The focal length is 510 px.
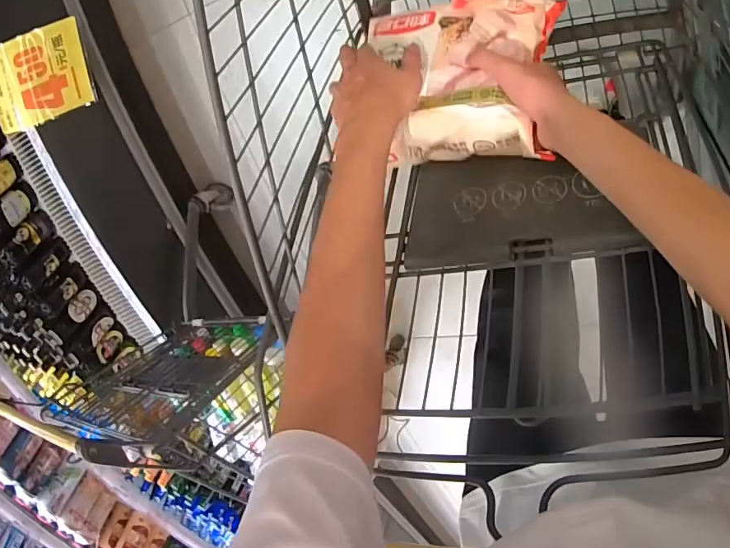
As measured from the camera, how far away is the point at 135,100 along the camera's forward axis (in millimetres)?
1297

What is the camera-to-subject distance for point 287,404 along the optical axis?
0.343 meters

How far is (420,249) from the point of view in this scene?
0.504 metres

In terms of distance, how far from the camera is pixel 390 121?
0.413 m

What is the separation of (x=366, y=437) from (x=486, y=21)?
1.363ft

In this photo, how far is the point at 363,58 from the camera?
1.609 ft

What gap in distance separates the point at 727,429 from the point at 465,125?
351 mm

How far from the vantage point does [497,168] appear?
0.505 metres

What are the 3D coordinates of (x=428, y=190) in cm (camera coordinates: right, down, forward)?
(6.9, -9.1, 53.9)

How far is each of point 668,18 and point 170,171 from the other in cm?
129.2

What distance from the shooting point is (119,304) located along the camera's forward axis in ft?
4.365

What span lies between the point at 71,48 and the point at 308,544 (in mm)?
1148

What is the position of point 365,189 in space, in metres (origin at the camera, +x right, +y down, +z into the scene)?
(0.000, -0.066, 0.391)

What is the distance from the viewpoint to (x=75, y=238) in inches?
47.32

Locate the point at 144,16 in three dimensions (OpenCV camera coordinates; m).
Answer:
(-0.623, -0.662, 1.144)

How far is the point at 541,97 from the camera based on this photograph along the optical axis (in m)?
0.390
